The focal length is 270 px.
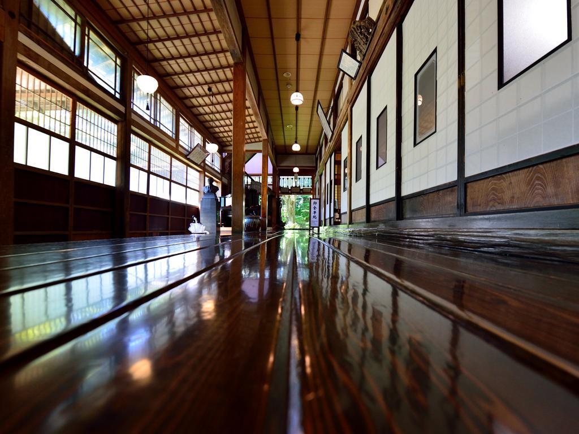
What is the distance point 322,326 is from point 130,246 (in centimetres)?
130

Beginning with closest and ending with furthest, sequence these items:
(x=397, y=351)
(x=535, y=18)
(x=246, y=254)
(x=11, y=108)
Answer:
(x=397, y=351) < (x=246, y=254) < (x=535, y=18) < (x=11, y=108)

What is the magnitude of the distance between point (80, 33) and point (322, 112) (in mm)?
4209

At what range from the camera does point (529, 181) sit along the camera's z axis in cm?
124

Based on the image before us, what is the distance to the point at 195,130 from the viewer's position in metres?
7.95

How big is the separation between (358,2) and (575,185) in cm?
398

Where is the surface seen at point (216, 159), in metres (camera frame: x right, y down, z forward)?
(-2.69, -2.15, 10.03)

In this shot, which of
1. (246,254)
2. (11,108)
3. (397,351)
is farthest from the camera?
(11,108)

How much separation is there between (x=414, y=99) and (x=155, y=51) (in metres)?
4.88

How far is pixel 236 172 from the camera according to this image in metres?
4.12

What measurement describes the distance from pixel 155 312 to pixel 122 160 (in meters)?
5.38

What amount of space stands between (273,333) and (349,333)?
71mm

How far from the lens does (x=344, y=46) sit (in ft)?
15.6

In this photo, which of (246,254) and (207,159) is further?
(207,159)

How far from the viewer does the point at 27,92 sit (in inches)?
126

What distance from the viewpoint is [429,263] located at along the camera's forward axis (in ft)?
2.46

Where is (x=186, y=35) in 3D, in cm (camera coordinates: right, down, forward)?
(-173, -305, 456)

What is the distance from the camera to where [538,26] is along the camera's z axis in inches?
46.8

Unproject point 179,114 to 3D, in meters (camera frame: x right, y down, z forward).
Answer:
(-2.79, -2.61, 6.88)

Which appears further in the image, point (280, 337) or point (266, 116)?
point (266, 116)

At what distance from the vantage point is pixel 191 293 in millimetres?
392

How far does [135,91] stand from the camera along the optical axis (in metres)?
5.16

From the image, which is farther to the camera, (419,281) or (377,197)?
(377,197)
